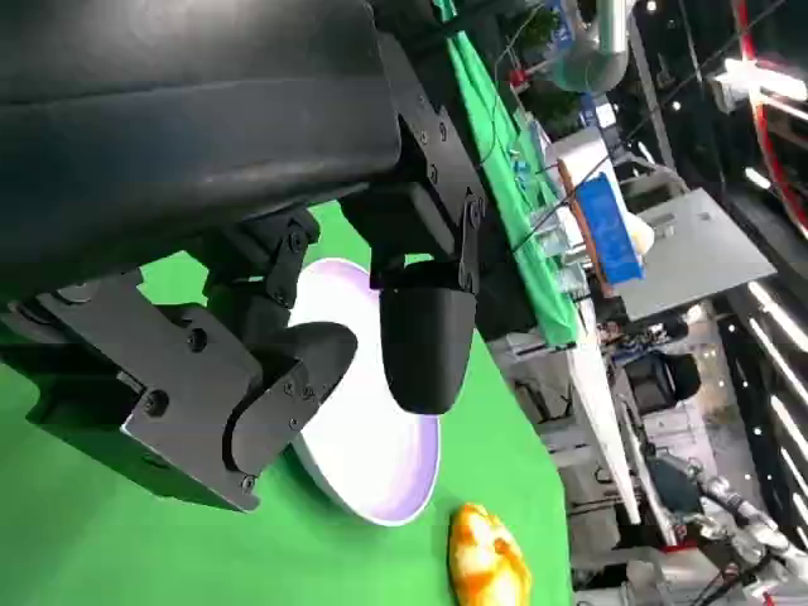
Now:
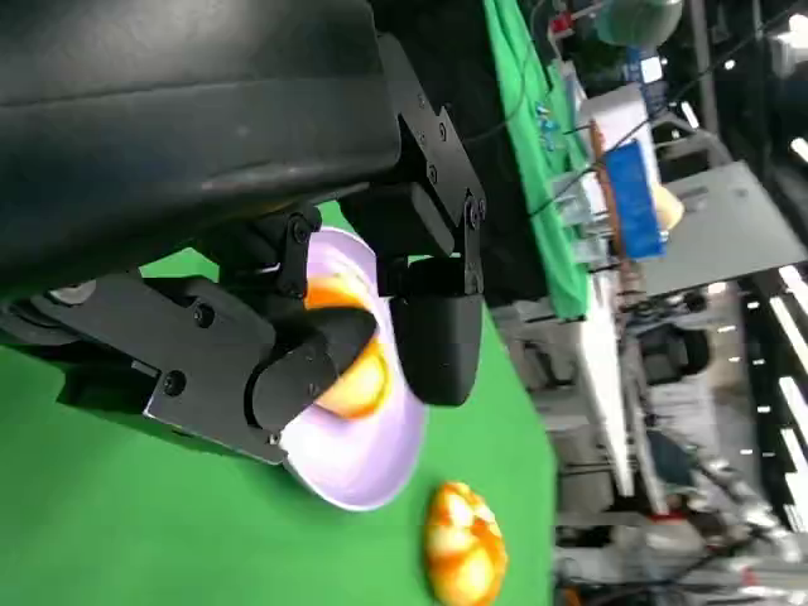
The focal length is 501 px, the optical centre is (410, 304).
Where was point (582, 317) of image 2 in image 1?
[571, 344]
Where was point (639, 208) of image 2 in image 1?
[613, 235]
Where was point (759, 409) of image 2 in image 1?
[753, 432]
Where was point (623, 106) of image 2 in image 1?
[584, 146]
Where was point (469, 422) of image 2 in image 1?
[477, 446]
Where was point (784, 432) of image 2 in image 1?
[783, 452]
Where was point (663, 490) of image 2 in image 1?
[671, 520]
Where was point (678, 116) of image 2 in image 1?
[636, 155]
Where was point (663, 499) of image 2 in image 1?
[672, 529]
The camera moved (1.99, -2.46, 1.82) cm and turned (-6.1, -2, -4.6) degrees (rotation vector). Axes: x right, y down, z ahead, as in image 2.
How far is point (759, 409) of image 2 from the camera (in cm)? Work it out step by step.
Match in image 1: (753, 432)
Lens distortion: small
With the camera's turn undone = (753, 432) rotated by (6.1, 2, 4.6) degrees = (761, 406)
Parallax in y = 406 − 409 = -3 px, too small to triangulate
Estimated depth ≈ 416.6 cm
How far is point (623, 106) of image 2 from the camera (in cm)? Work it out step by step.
Match in image 1: (584, 146)
Lens distortion: small
With the camera's turn undone = (584, 146) rotated by (6.1, 2, 4.6) degrees = (626, 99)
Parallax in y = 99 − 106 = -7 px, too small to triangulate
Estimated depth ≈ 180.3 cm
